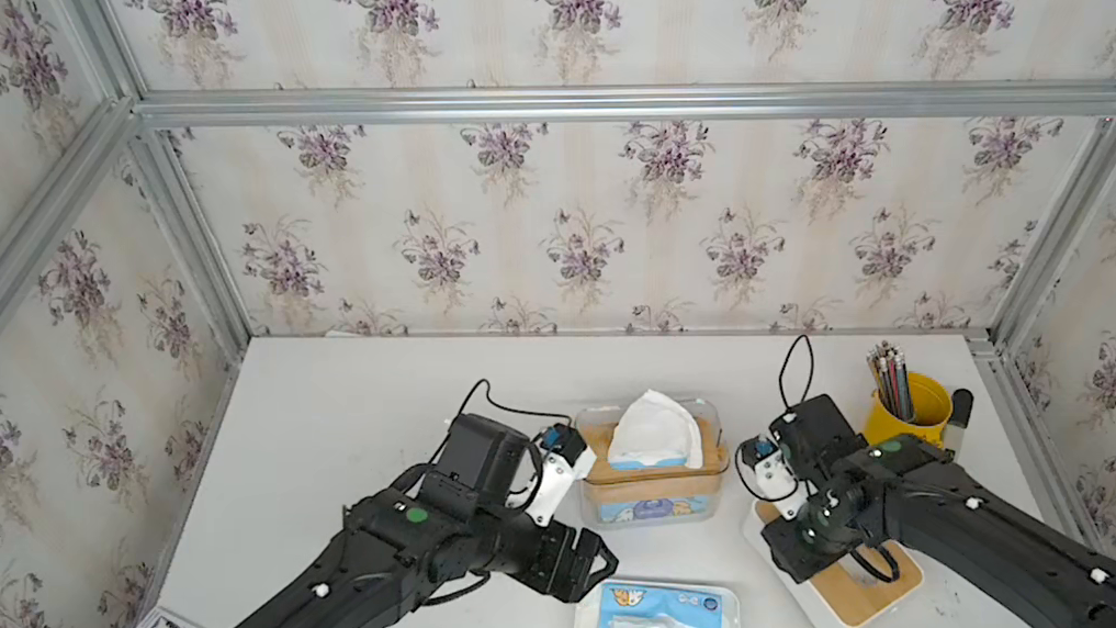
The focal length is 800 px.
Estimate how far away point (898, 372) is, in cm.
97.7
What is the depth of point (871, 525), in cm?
63.1
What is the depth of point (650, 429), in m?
0.99
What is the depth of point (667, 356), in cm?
125.2
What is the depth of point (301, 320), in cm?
123.8
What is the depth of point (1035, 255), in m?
1.16
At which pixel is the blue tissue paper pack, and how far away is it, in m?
(655, 429), 0.984 m
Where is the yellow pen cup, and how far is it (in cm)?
(930, 406), 101.8 cm
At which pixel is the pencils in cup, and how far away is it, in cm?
(888, 367), 96.9 cm
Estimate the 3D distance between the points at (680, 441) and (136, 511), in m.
0.68
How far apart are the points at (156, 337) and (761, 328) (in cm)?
86.8
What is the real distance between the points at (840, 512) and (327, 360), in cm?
86.5
